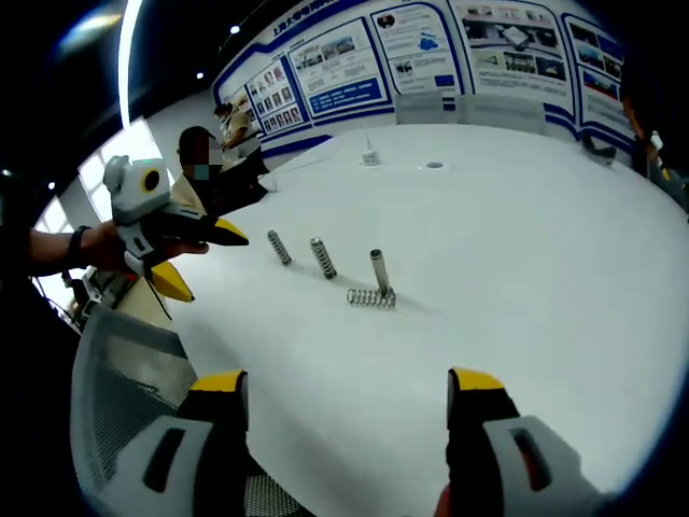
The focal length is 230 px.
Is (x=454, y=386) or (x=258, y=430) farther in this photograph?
(x=258, y=430)

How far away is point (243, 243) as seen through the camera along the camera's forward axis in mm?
242

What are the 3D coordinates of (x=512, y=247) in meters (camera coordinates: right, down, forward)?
(0.210, -0.025, 0.233)

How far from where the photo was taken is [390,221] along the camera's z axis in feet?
1.125

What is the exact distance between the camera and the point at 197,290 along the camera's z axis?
0.367m

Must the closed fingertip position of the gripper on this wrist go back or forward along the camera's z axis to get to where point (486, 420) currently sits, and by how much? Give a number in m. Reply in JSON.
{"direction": "back", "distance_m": 0.066}

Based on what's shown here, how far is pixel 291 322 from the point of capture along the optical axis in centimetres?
25.0

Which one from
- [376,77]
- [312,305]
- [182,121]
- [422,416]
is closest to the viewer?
[422,416]

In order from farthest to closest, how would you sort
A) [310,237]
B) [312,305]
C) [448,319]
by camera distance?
[310,237]
[312,305]
[448,319]

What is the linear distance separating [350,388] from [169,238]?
0.261 metres

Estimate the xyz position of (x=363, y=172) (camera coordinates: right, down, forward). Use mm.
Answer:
(37, -237, 535)

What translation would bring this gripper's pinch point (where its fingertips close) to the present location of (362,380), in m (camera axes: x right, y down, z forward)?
(0.008, 0.037, 0.055)

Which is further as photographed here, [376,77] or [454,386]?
[376,77]

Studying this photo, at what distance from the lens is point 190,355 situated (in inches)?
9.82

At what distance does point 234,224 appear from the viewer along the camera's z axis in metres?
0.547

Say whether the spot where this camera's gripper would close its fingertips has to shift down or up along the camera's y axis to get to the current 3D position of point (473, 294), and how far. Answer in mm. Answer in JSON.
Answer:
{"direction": "up", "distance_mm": 33}

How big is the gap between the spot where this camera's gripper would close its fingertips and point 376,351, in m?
0.077

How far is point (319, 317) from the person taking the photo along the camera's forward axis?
0.246m

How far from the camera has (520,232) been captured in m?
0.246

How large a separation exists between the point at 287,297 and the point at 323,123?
9.580ft

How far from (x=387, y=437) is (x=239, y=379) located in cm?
12.0

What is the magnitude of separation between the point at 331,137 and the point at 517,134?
249.7 cm

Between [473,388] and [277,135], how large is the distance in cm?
388.4

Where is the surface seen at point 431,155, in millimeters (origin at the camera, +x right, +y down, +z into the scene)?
(220, -297, 524)

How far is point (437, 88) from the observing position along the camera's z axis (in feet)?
4.788

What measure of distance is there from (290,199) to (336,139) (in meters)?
0.701
